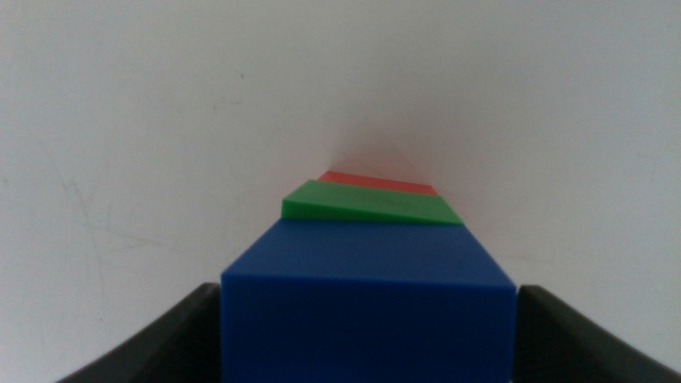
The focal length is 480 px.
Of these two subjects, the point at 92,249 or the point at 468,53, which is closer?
the point at 468,53

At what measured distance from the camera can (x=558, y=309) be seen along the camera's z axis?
103 mm

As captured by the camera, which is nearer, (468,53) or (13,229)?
(468,53)

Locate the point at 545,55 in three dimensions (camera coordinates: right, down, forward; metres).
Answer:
(0.087, -0.057, 0.206)

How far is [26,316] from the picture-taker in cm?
23.7

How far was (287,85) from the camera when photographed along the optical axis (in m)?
0.22

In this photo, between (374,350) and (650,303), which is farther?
(650,303)

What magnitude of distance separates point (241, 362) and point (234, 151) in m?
0.14

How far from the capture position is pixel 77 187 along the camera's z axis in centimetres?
22.6

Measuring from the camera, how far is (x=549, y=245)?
8.63 inches

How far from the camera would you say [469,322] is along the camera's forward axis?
0.323ft

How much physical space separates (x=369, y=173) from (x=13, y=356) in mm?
200

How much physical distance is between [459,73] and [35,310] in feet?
0.75

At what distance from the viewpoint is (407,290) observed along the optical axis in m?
0.10

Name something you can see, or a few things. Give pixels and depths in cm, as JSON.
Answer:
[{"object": "blue cube", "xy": [366, 309], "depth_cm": 9.4}, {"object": "green cube", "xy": [371, 204], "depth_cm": 16.5}]

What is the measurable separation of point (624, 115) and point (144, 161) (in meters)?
0.22

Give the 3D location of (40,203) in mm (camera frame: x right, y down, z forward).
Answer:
(-142, 6, 229)

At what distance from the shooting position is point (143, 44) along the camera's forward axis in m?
0.22
